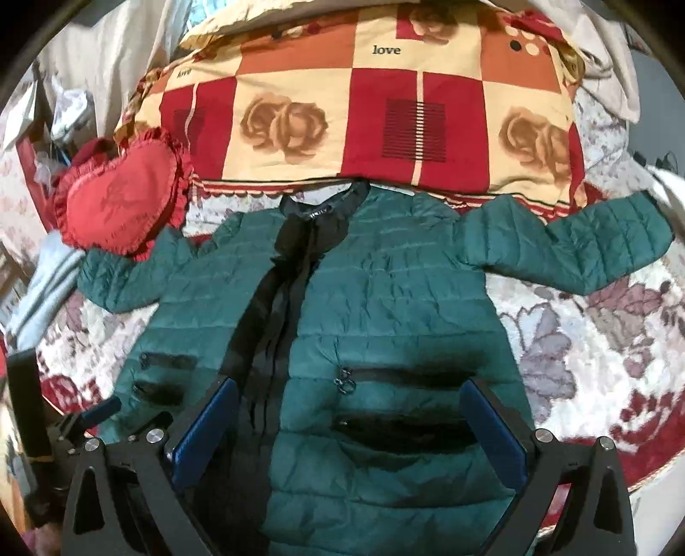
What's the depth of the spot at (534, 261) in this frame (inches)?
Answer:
approximately 10.5 inches
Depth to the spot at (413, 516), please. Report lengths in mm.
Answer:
approximately 131 millimetres
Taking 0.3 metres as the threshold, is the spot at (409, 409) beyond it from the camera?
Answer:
no
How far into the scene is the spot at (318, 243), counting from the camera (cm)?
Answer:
approximately 37.0 centimetres
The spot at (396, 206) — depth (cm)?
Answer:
approximately 42.2 centimetres
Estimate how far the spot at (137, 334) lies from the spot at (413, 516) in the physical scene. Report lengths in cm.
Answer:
approximately 45.5 centimetres
